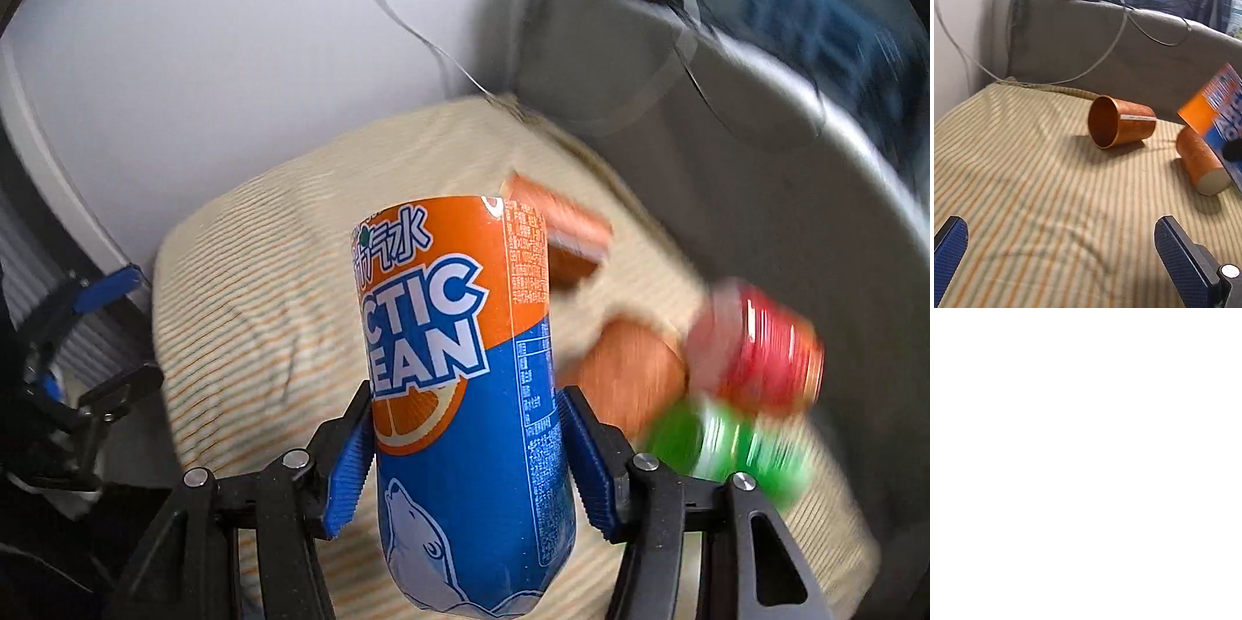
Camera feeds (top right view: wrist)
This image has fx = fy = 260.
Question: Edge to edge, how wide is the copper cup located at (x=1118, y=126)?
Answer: Approx. 61 millimeters

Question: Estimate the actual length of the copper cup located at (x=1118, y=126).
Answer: Approx. 97 millimeters

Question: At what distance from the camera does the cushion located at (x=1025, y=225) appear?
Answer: Approx. 222 millimeters

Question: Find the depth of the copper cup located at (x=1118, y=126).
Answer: Approx. 307 millimeters

